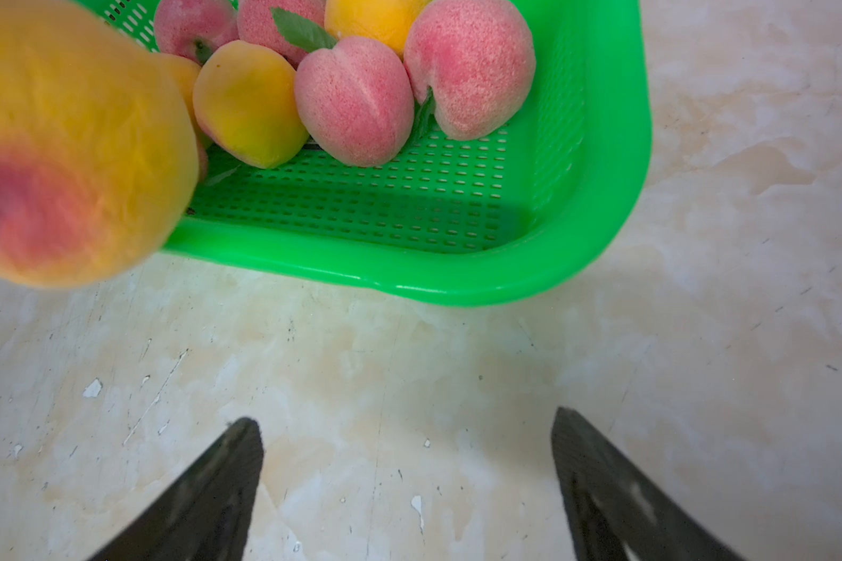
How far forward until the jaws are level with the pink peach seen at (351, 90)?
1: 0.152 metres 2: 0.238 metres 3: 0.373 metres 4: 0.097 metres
1

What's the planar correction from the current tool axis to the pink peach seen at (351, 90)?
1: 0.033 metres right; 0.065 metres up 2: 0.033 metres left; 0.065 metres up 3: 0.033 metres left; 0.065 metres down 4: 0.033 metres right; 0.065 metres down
2

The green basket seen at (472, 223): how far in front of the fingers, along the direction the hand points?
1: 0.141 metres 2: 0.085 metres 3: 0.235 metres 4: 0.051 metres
1

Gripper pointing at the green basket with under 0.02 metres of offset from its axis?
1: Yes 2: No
2

